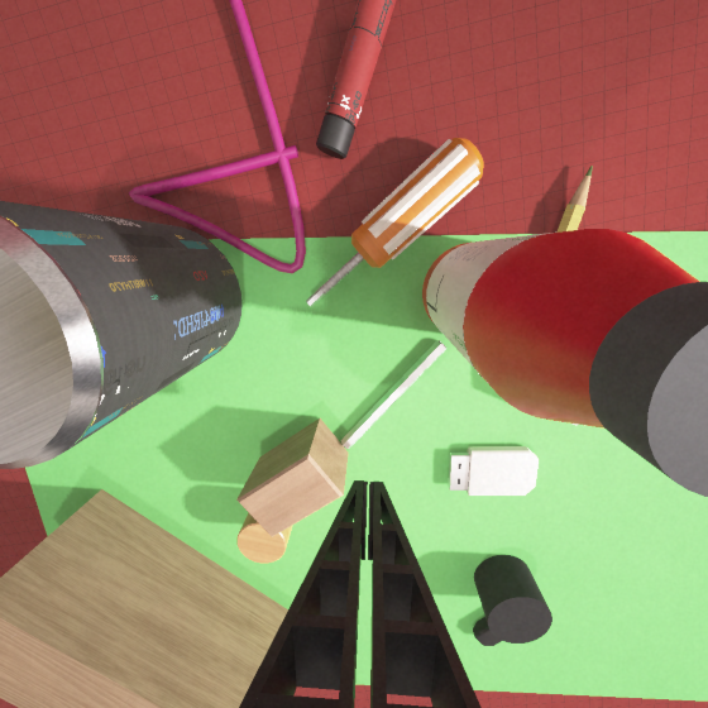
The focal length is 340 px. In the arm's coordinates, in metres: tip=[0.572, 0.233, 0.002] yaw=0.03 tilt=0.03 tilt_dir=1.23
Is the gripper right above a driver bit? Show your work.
Driver bit: at (393, 393)
Spot straight below the gripper: (369, 411)
Offset right in the picture: about 0.013 m
Offset up in the picture: about 0.013 m
Picture right, in the arm's axes = (cos(yaw), sin(yaw)) = (cos(0.03), sin(0.03)) = (1.000, 0.030)
Picture up, in the arm's axes = (-sin(yaw), cos(yaw)) = (-0.030, 1.000)
Move = offset right * picture right + offset up * picture up = 0.013 * (1.000, 0.030) + 0.013 * (-0.030, 1.000) = (0.013, 0.013) m
Goal = tip + move = (0.572, 0.233) + (0.013, 0.013) = (0.585, 0.246) m
Distance to move = sqrt(0.013^2 + 0.013^2) = 0.018 m
Lined up (within 0.02 m)? 0.018 < 0.02, so yes
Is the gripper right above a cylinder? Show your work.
Cylinder: at (261, 541)
Spot straight below the gripper: (369, 411)
Offset right in the picture: about -0.061 m
Offset up in the picture: about -0.072 m
Picture right, in the arm's axes = (cos(yaw), sin(yaw)) = (cos(0.03), sin(0.03)) = (1.000, 0.030)
Picture up, in the arm's axes = (-sin(yaw), cos(yaw)) = (-0.030, 1.000)
Move = offset right * picture right + offset up * picture up = -0.061 * (1.000, 0.030) + (-0.072) * (-0.030, 1.000) = (-0.059, -0.074) m
Goal = tip + move = (0.572, 0.233) + (-0.059, -0.074) = (0.513, 0.159) m
Distance to move = sqrt((-0.059)^2 + (-0.074)^2) = 0.095 m
Lined up (within 0.02 m)? 0.095 >= 0.02, so no
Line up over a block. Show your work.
Block: at (296, 478)
Spot straight below the gripper: (369, 411)
Offset right in the picture: about -0.036 m
Offset up in the picture: about -0.019 m
Picture right, in the arm's axes = (cos(yaw), sin(yaw)) = (cos(0.03), sin(0.03)) = (1.000, 0.030)
Picture up, in the arm's axes = (-sin(yaw), cos(yaw)) = (-0.030, 1.000)
Move = offset right * picture right + offset up * picture up = -0.036 * (1.000, 0.030) + (-0.019) * (-0.030, 1.000) = (-0.035, -0.020) m
Goal = tip + move = (0.572, 0.233) + (-0.035, -0.020) = (0.537, 0.213) m
Distance to move = sqrt((-0.035)^2 + (-0.020)^2) = 0.040 m
Lined up already (within 0.02 m)? 0.040 >= 0.02, so no
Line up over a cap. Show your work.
Cap: at (511, 599)
Spot straight below the gripper: (369, 411)
Offset right in the picture: about 0.086 m
Offset up in the picture: about -0.106 m
Picture right, in the arm's axes = (cos(yaw), sin(yaw)) = (cos(0.03), sin(0.03)) = (1.000, 0.030)
Picture up, in the arm's axes = (-sin(yaw), cos(yaw)) = (-0.030, 1.000)
Move = offset right * picture right + offset up * picture up = 0.086 * (1.000, 0.030) + (-0.106) * (-0.030, 1.000) = (0.089, -0.103) m
Goal = tip + move = (0.572, 0.233) + (0.089, -0.103) = (0.661, 0.130) m
Distance to move = sqrt(0.089^2 + (-0.103)^2) = 0.136 m
Lined up already (within 0.02 m)? 0.136 >= 0.02, so no
